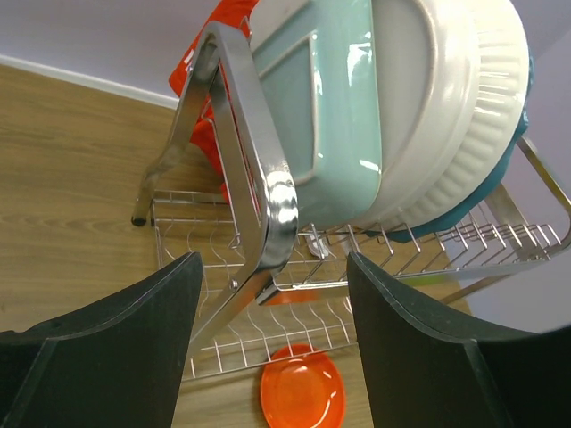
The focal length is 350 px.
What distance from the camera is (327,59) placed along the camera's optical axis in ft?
0.741

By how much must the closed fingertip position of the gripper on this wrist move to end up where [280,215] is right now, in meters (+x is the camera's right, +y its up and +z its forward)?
(0.003, 0.020, 0.029)

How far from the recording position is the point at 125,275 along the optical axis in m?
0.530

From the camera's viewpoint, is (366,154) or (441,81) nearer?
(441,81)

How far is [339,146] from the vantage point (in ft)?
0.715

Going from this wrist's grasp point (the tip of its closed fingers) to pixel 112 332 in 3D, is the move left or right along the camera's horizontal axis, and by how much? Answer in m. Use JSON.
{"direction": "left", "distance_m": 0.032}

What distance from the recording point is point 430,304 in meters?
0.090

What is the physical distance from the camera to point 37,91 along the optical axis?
62.5 centimetres

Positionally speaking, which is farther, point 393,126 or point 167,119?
point 167,119

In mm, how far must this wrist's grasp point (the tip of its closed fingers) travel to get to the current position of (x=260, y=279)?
58

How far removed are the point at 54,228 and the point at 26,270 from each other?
7.2cm

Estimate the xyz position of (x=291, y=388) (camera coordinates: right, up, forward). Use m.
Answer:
(0.005, -0.270, 0.552)

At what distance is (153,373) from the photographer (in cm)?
9.8

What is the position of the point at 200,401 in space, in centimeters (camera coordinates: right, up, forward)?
(-12.3, -25.8, 48.8)

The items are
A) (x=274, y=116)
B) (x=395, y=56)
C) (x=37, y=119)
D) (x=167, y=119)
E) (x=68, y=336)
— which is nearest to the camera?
(x=68, y=336)

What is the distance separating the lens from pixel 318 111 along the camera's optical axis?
0.225 meters

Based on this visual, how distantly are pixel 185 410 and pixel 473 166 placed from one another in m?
0.469

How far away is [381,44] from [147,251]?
0.477 meters

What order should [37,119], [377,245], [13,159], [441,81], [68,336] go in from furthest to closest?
[377,245]
[37,119]
[13,159]
[441,81]
[68,336]

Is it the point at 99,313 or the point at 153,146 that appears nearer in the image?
the point at 99,313

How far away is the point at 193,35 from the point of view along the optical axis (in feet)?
2.188

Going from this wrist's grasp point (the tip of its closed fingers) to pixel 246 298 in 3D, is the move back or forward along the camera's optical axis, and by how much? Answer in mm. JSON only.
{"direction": "forward", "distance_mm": 75}

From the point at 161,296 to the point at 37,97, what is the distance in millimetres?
701

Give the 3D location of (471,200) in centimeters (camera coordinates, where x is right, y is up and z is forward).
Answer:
(12.6, 1.2, 23.7)

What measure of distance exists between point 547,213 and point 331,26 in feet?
2.639

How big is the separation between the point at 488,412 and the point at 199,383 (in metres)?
0.519

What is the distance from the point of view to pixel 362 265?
5.04 inches
